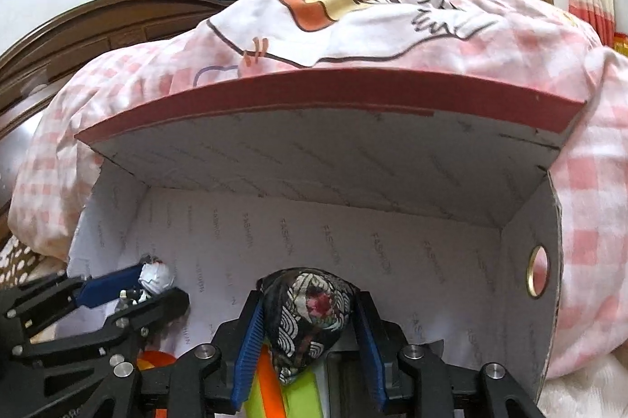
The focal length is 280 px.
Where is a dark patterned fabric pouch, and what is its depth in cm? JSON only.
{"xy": [308, 303], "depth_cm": 9.8}
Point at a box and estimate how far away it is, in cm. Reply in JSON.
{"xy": [411, 184], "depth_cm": 11.0}
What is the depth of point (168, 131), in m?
0.120
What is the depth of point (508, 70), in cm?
9.8
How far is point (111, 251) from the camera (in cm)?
19.8
